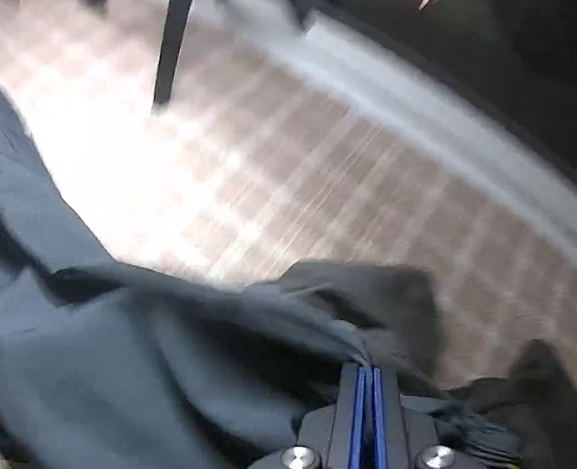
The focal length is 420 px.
**Is the point at (443,197) further away from the camera than the point at (476,352)? Write 1 for yes and 0 for no.**
1

**Find the distance between the point at (476,352) and the point at (157,133).**
Just about 0.32 m.

**Which sits closer to the camera, the point at (69,103) or the point at (454,359), in this frame?**
The point at (454,359) sits closer.

